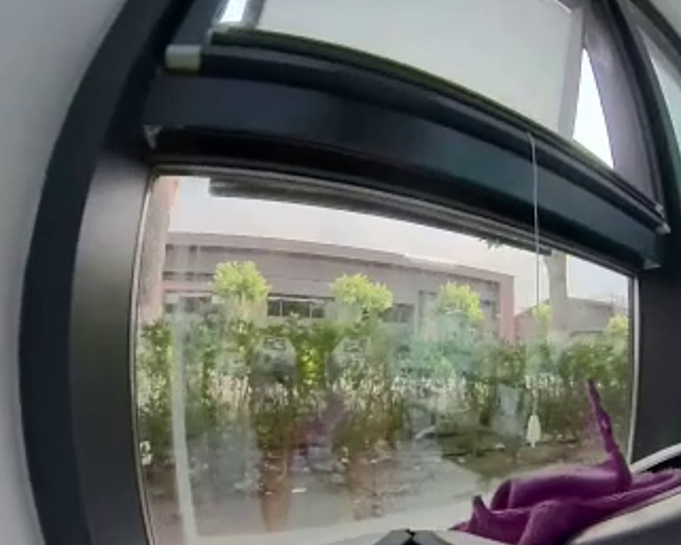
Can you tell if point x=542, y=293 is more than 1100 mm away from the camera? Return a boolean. False
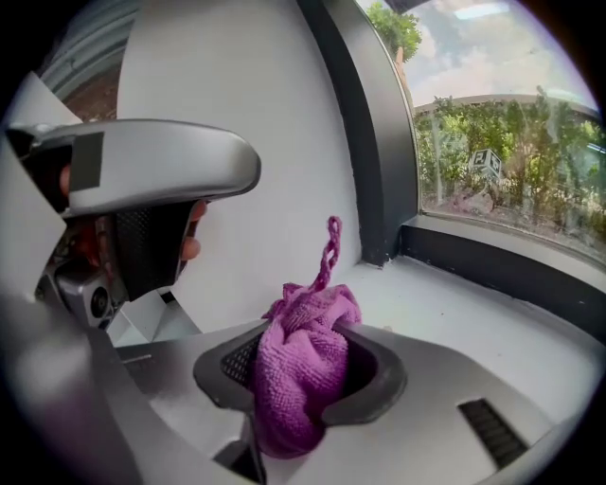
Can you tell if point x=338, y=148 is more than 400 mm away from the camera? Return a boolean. False
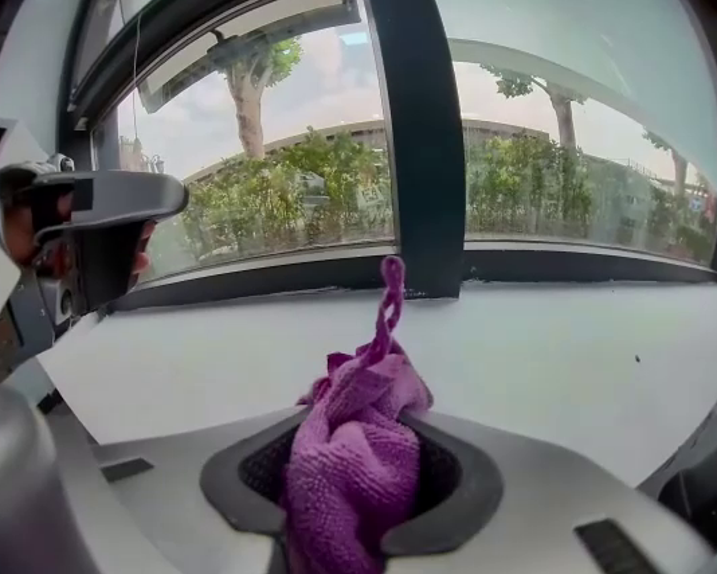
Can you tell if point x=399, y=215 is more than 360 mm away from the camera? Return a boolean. False
